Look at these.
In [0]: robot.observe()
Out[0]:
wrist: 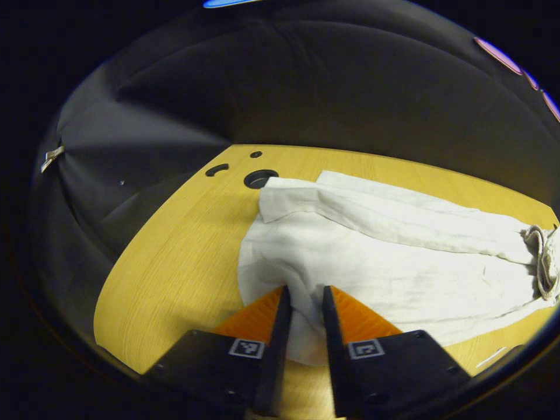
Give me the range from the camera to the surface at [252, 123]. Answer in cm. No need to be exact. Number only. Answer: 33
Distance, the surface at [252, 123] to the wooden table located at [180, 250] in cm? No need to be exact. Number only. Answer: 29
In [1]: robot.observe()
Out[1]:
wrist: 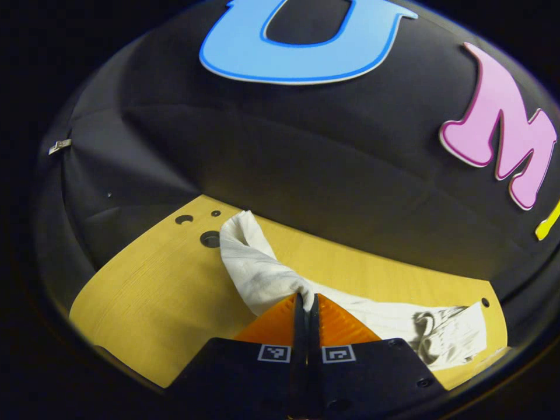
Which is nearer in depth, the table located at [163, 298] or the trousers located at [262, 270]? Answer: trousers
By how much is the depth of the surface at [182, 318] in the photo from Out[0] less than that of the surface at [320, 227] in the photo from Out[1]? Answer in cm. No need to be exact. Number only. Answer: 28
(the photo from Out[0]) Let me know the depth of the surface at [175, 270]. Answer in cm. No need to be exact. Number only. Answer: 17
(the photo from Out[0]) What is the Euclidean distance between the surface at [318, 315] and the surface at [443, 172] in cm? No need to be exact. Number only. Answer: 36
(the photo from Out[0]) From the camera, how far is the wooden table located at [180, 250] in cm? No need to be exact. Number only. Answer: 19
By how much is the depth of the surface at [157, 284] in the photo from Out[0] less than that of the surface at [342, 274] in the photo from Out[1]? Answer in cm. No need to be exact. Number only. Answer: 20
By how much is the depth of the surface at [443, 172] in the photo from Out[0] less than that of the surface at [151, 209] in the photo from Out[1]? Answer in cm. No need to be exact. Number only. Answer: 23
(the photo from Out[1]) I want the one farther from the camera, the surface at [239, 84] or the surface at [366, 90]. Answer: surface at [239, 84]
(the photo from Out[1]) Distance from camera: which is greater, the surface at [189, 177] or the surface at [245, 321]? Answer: surface at [189, 177]
